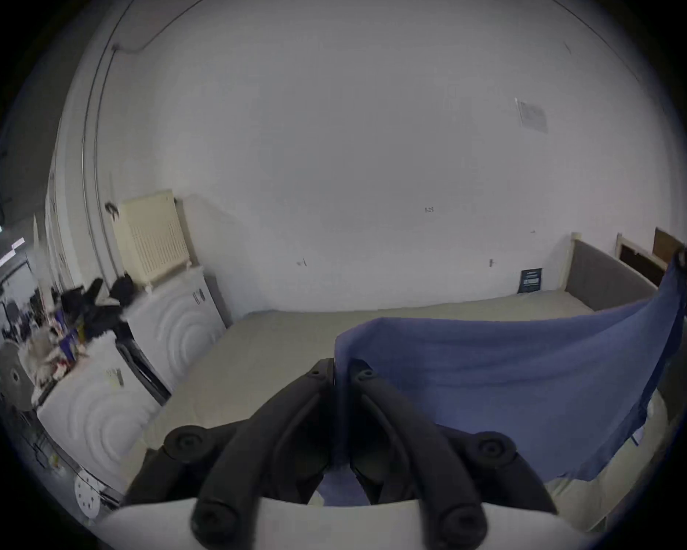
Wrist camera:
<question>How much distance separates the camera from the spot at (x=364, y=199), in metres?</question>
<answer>0.882 m</answer>
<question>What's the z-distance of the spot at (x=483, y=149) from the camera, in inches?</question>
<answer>27.2 in</answer>
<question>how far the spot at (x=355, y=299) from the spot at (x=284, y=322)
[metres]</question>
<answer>0.387 m</answer>
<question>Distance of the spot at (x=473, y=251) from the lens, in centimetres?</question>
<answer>88.4 cm</answer>
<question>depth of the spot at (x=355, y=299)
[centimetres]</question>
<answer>107.3 cm</answer>
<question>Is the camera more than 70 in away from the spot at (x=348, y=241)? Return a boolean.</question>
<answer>false</answer>
